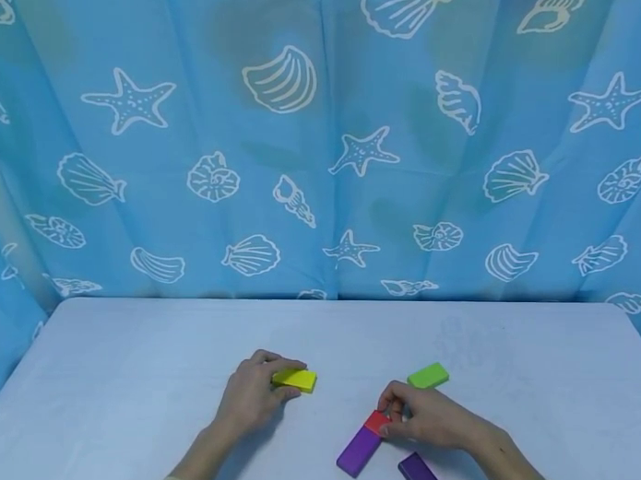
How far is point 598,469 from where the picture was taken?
0.601m

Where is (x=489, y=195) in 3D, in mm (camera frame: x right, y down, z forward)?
(254, -74, 668)

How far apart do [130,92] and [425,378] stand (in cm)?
59.2

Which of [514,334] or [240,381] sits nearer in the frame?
[240,381]

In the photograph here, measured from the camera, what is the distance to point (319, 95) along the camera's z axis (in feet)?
1.796

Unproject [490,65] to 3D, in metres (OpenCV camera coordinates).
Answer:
(0.201, -0.229, 0.515)

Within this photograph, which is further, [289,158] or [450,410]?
[289,158]

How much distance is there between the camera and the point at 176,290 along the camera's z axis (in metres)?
0.835

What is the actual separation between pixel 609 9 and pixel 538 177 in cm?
25.4

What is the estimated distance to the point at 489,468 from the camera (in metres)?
0.509

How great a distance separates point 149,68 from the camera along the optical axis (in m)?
0.535

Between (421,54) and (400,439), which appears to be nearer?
(421,54)

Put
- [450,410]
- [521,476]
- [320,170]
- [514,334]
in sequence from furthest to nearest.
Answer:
[514,334], [320,170], [450,410], [521,476]

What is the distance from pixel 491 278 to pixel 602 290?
236 mm

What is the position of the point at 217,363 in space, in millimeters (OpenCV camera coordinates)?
(-160, 214, 751)

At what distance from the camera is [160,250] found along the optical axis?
0.753 meters

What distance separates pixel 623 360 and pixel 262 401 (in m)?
0.557

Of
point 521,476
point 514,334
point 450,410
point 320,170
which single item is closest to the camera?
point 521,476

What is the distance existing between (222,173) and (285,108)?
0.151 m

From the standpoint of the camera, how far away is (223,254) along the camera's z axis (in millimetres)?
763

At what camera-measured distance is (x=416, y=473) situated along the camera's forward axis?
59.7cm

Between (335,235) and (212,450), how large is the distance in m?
0.355

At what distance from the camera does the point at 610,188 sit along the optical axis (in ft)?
2.147
